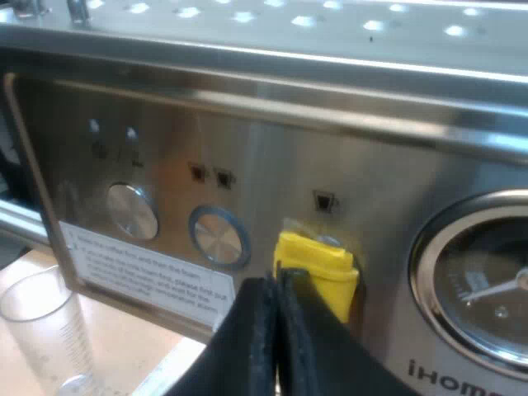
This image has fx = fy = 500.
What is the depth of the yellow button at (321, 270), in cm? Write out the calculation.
Real size ~ 2.2 cm
Opposite edges: (278, 239), (354, 293)
Size in the image = sqrt((354 - 278)**2 + (293 - 239)**2) = 93 px
Depth = focal length * real size / size in the image = 500 * 2.2 / 93 = 11.8 cm
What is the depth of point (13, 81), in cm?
14.5
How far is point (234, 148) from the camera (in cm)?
11.9
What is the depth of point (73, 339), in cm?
37.4
